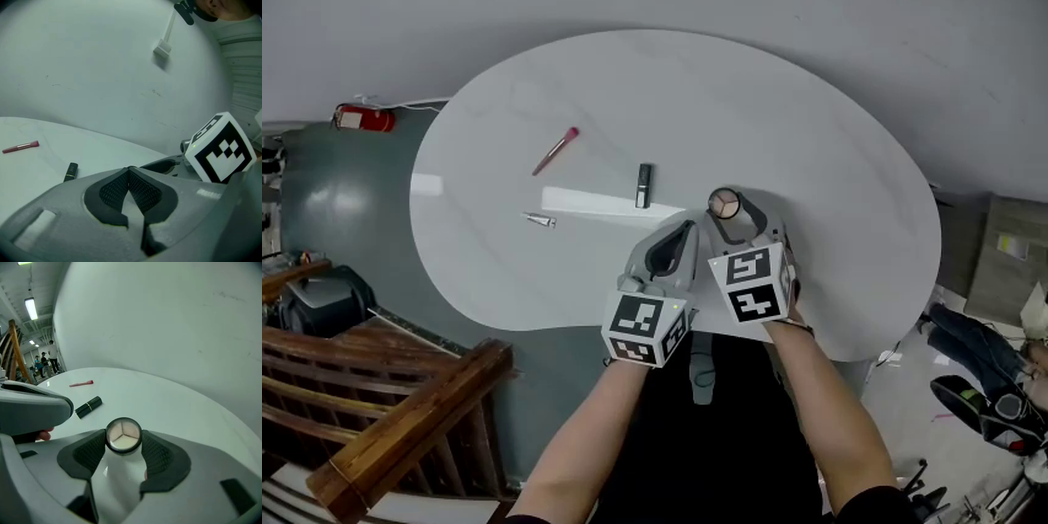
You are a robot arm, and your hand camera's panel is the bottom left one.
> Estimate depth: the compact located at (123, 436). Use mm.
94
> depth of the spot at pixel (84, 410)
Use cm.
18.1
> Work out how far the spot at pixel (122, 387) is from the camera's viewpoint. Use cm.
29.4
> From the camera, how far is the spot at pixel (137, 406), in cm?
21.7
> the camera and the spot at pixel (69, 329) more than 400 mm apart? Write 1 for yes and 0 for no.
1
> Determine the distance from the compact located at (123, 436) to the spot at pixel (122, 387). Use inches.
8.4
